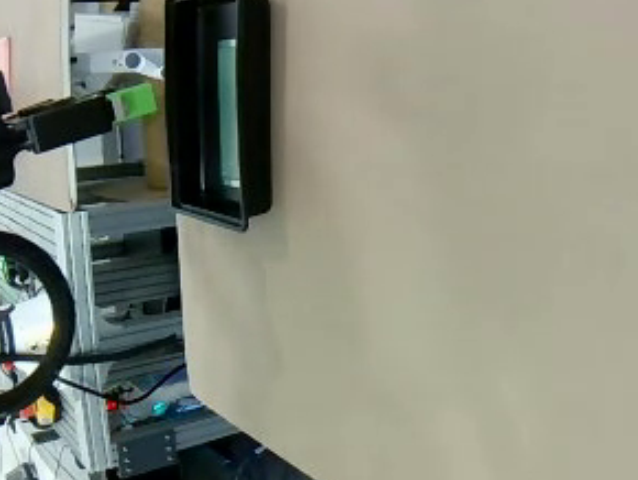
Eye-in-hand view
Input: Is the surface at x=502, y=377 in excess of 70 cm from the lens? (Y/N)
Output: N
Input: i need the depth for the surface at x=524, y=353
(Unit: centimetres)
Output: ~40.4 cm
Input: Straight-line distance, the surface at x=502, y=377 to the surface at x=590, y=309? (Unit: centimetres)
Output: ~7.5 cm
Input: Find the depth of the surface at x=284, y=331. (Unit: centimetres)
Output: ~60.7 cm
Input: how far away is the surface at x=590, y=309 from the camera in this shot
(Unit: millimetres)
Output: ~364 mm
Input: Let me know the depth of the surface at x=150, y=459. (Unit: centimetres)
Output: ~179.2 cm
